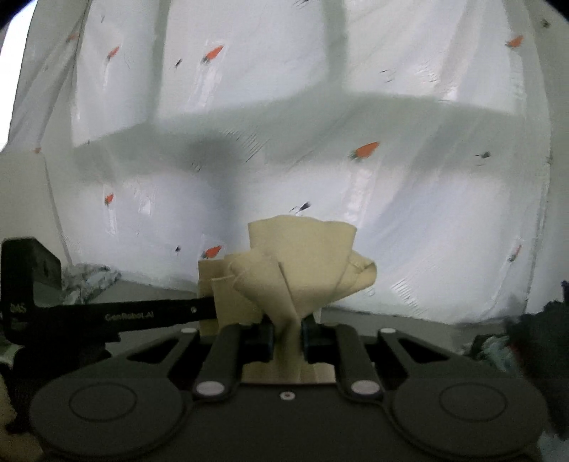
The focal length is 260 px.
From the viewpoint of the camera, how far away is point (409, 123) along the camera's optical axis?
0.510m

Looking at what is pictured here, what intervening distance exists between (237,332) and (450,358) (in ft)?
0.232

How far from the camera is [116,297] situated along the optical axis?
2.534 ft

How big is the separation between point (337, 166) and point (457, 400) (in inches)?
23.38

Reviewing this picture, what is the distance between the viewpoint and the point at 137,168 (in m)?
0.716

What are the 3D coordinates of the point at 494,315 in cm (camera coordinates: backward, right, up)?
(-57.4, 56.8, -18.4)

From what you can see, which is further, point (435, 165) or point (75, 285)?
point (75, 285)

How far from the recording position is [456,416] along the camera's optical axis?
0.041 metres

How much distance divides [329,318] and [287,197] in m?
0.326

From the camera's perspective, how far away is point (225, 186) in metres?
0.671

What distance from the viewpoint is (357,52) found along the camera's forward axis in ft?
1.582

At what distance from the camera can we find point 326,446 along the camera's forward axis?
3.9 centimetres

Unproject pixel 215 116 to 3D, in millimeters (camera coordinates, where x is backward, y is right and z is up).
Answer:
(-612, -198, 346)

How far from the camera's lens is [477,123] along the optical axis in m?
0.458

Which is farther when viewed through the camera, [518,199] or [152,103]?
[152,103]

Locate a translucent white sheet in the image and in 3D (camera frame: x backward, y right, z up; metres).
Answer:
(408,213), at (-0.583, 0.274, 0.087)

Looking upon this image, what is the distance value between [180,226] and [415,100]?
718 millimetres

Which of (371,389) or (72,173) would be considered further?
(72,173)
